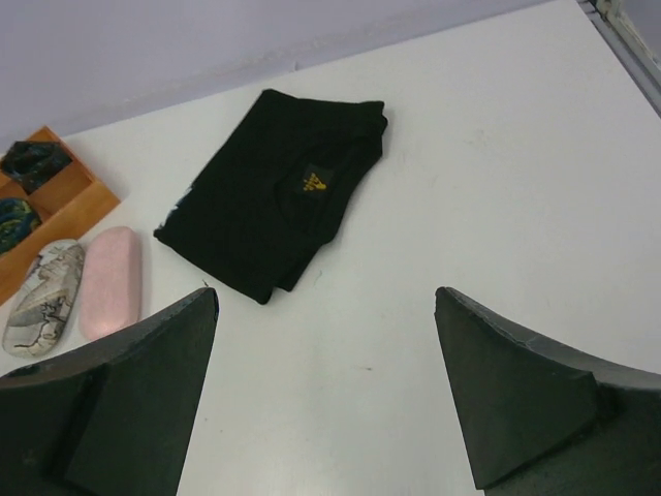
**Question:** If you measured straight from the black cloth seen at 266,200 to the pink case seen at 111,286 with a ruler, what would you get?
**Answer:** Approximately 0.199 m

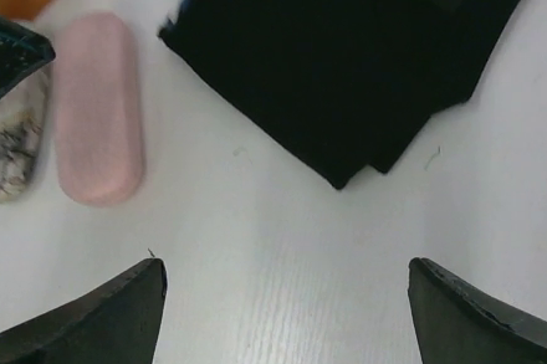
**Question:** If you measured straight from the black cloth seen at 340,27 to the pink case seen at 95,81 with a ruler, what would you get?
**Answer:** Approximately 0.184 m

